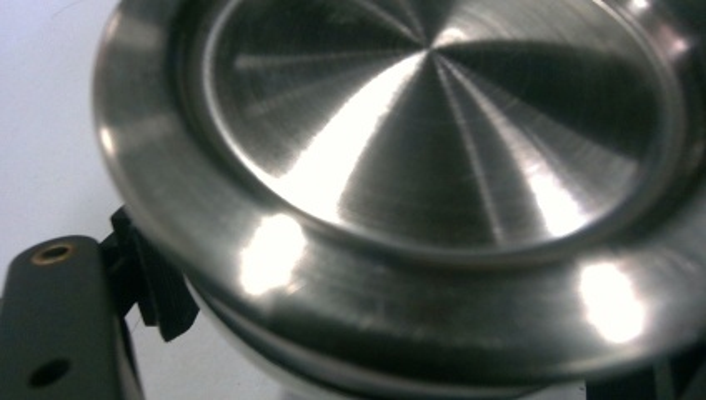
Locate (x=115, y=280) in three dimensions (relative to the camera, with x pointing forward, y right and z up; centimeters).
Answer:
(7.0, -4.6, -1.6)

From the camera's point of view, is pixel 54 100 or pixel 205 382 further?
pixel 54 100

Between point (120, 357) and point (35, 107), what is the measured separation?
241mm

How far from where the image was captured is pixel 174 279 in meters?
0.077

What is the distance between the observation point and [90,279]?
0.063 metres

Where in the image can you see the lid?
[417,185]

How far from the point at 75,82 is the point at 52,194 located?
8.2 centimetres

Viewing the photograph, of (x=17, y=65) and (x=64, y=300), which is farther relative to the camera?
(x=17, y=65)

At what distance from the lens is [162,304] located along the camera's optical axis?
7.6cm

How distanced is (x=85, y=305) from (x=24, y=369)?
0.037 ft

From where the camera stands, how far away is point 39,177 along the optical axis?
194mm

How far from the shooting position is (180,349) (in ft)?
0.521

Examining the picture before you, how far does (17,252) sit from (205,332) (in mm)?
103

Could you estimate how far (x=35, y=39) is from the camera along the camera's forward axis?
0.243 meters

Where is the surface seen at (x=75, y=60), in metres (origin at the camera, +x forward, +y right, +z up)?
(0.236, -0.183, 0.092)

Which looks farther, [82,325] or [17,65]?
[17,65]

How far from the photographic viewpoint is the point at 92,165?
0.200 metres

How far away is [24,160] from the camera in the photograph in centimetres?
19.9
